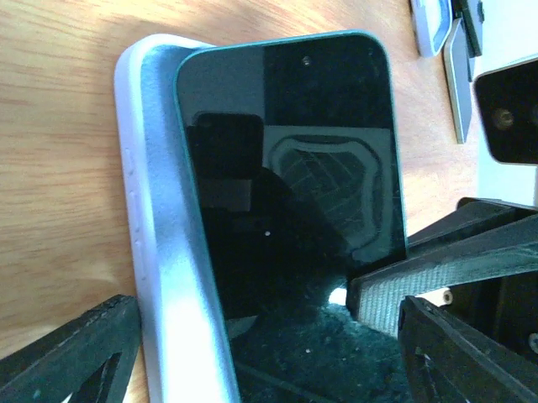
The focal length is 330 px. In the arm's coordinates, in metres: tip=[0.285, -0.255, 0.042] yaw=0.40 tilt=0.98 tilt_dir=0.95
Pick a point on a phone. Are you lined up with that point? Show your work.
Phone: pixel (507, 90)
Going straight down, the gripper lands at: (236, 305)
Offset right in the picture ≈ 0.091 m
Offset up in the picture ≈ 0.080 m
Picture right, in the arm's axes = (cos(yaw), sin(yaw)) = (cos(0.40), sin(0.40)) = (0.921, 0.389)
Picture up, in the arm's axes = (-sin(yaw), cos(yaw)) = (-0.389, 0.921)
Move = offset right × picture right + offset up × picture up = 0.091 × (0.921, 0.389) + 0.080 × (-0.389, 0.921) = (0.053, 0.109) m
New position = tip + move = (0.285, -0.255) + (0.053, 0.109) = (0.338, -0.146) m
Length of the move = √(0.053² + 0.109²) = 0.121 m
Lined up (within 0.02 m)? 0.121 ≥ 0.02, so no
